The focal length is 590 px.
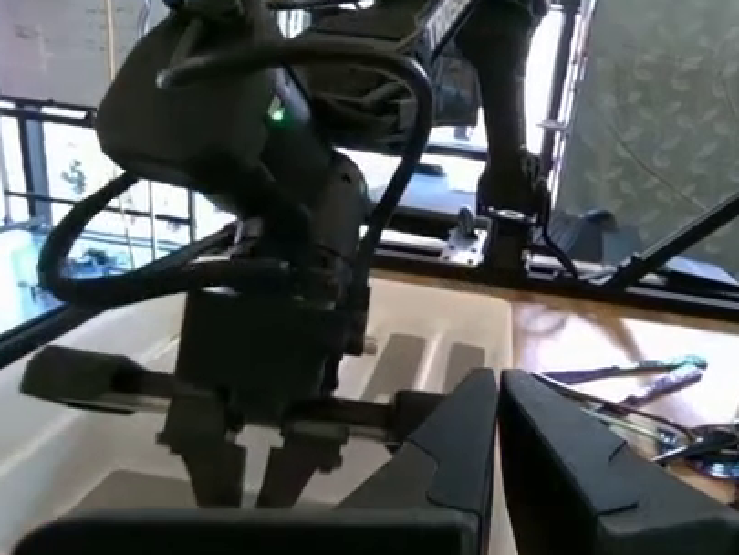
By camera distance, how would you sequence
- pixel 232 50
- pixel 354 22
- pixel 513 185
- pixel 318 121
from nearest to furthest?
pixel 232 50 < pixel 318 121 < pixel 354 22 < pixel 513 185

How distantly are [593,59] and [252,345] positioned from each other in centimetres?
216.6

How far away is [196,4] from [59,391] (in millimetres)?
156

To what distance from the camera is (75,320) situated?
53.8 centimetres

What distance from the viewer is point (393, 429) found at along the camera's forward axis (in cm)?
25.0

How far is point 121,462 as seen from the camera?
376mm

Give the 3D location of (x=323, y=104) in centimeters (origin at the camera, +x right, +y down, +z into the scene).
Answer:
(-1.9, -7.4, 26.1)

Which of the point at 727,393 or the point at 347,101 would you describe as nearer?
the point at 347,101

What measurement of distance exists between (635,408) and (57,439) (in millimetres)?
425

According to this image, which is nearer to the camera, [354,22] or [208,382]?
[208,382]

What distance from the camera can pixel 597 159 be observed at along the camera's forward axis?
2144 millimetres

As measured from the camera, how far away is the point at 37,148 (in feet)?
11.193

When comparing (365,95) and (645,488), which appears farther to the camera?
(365,95)

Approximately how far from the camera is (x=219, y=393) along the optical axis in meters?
0.247

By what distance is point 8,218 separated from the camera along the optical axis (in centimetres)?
360.1

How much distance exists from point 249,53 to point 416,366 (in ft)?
1.222

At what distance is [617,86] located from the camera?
205.9cm

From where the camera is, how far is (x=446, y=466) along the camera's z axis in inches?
2.64

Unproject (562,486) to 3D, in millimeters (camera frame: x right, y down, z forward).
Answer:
(22, 23, 63)

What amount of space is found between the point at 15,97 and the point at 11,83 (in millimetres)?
71

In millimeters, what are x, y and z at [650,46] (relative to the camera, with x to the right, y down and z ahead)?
(983, -809, 1985)

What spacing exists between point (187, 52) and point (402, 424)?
16.2 cm

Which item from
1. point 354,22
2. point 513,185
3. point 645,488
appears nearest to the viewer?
point 645,488
